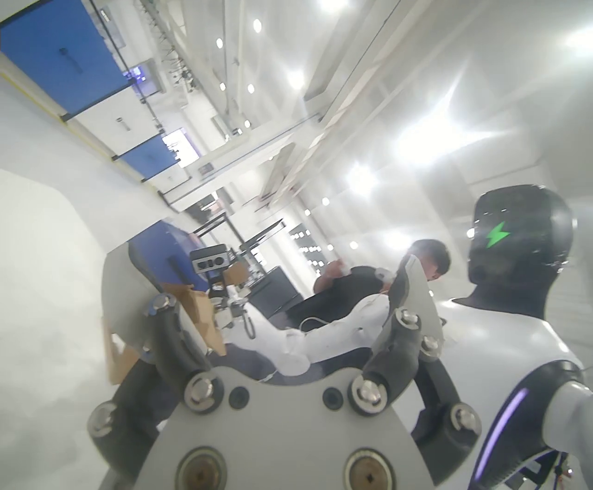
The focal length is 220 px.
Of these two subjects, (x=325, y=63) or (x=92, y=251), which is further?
(x=325, y=63)

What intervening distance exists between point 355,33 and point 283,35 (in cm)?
134.3

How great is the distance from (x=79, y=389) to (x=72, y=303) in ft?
0.601

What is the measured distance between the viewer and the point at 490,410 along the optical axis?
10.40 inches

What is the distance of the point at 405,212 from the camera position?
5.307 meters

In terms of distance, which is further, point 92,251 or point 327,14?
point 327,14

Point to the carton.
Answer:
(202, 309)

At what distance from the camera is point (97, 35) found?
2137 mm

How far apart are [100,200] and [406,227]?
5.992 meters

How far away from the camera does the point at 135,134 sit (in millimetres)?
3744

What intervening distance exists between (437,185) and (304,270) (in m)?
4.100

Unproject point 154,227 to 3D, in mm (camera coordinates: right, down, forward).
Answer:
(-481, -63, 788)

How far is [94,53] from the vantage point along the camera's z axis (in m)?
2.295

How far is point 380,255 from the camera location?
21.391 ft

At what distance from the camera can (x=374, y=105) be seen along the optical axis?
4692 mm

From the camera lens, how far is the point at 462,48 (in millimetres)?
2916

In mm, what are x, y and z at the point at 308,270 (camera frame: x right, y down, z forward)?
(640, 805, 6995)

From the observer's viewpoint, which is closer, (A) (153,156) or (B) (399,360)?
(B) (399,360)
